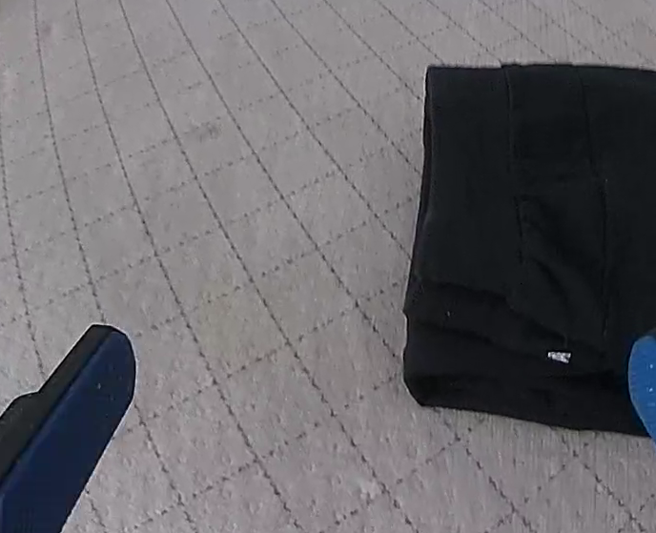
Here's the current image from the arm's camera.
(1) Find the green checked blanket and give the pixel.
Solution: green checked blanket not visible
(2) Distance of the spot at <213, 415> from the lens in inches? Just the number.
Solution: 8.4
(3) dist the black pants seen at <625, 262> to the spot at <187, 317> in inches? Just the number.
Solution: 6.8
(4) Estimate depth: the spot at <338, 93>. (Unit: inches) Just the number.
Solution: 12.6
